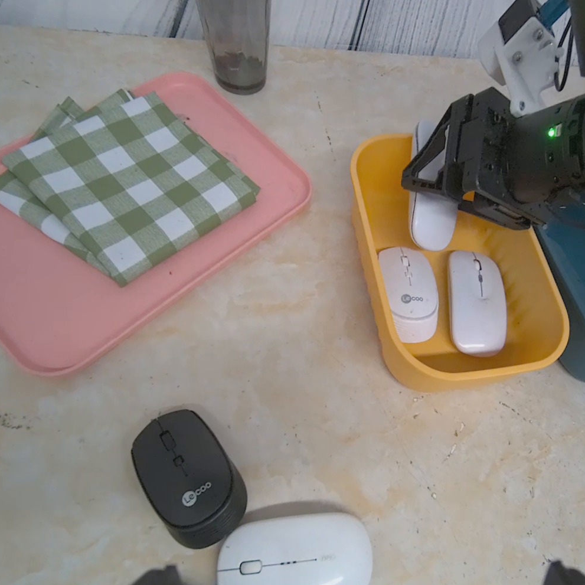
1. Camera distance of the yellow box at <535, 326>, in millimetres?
356
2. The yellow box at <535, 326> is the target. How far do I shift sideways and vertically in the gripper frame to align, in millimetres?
right 168, down 53
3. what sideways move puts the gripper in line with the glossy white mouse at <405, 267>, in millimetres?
right 54
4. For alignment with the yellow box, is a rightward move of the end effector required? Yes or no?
yes
